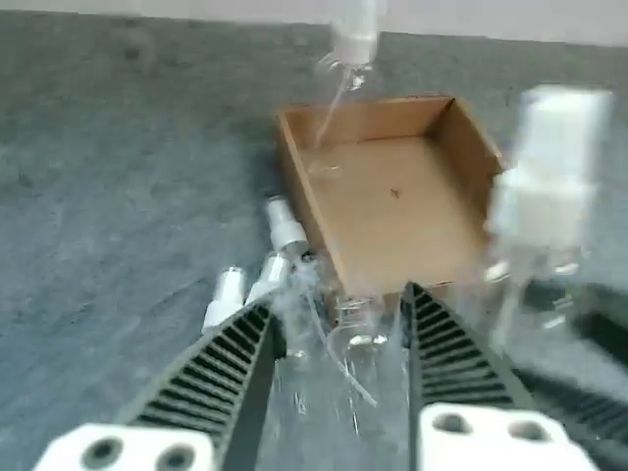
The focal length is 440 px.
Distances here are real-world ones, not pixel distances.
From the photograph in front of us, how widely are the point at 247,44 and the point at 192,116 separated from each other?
0.107 metres

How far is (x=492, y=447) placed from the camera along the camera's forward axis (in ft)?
0.233

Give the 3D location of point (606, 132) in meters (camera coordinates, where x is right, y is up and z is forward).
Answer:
(0.283, 0.098, 0.427)

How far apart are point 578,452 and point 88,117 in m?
0.353

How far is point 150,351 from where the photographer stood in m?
0.246

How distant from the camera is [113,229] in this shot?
0.282 metres

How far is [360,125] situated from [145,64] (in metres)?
0.186

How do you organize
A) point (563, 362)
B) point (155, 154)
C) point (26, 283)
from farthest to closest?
point (155, 154) > point (563, 362) > point (26, 283)

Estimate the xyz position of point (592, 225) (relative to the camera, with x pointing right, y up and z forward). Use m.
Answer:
(0.223, 0.008, 0.356)

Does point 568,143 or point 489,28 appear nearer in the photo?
point 568,143

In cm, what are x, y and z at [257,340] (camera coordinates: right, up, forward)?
(-1.4, -2.7, 11.5)

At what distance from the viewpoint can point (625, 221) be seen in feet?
1.195

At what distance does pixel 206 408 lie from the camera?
8.8cm

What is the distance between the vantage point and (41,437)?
21.5 cm

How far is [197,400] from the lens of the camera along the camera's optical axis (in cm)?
9.0

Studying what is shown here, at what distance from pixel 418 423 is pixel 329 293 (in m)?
0.164

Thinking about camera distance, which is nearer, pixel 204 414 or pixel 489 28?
pixel 204 414

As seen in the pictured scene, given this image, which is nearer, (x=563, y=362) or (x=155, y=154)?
(x=563, y=362)

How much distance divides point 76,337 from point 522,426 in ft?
0.774

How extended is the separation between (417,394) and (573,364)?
0.252 m

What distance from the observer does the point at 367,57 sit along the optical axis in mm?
255

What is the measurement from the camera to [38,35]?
0.366m

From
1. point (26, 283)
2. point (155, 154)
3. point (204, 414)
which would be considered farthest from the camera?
point (155, 154)
